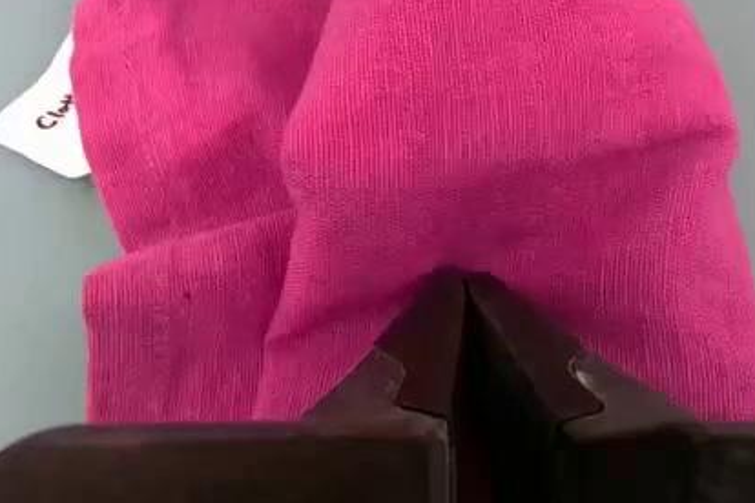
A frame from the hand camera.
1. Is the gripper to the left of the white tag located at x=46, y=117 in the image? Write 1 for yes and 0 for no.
0
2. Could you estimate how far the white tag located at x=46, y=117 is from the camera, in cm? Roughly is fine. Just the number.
15
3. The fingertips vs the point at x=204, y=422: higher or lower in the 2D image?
higher
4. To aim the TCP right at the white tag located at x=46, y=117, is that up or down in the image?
up
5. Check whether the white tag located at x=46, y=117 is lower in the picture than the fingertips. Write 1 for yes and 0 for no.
0
